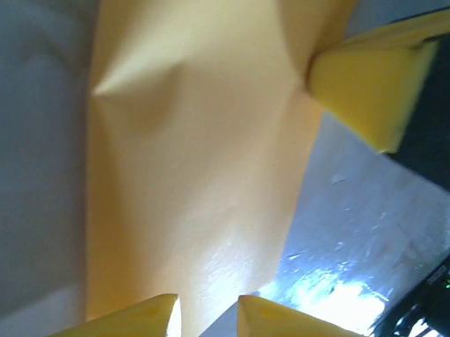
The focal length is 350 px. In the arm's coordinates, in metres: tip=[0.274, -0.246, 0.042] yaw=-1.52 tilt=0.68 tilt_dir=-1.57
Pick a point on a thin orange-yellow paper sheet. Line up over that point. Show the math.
Thin orange-yellow paper sheet: pixel (203, 123)
Where the gripper would land: (153, 257)
Offset right in the picture ≈ 0.020 m
Offset up in the picture ≈ 0.042 m
Picture right, in the arm's axes = (cos(yaw), sin(yaw)) = (cos(-1.52), sin(-1.52)) = (0.051, -0.999)
Picture up, in the arm's axes = (-sin(yaw), cos(yaw)) = (0.999, 0.051)
Move = offset right × picture right + offset up × picture up = 0.020 × (0.051, -0.999) + 0.042 × (0.999, 0.051) = (0.043, -0.018) m
Goal = tip + move = (0.274, -0.246) + (0.043, -0.018) = (0.317, -0.264) m
Distance to move = √(0.043² + (-0.018)²) = 0.047 m
Already lined up (within 0.02 m)? 0.047 ≥ 0.02, so no
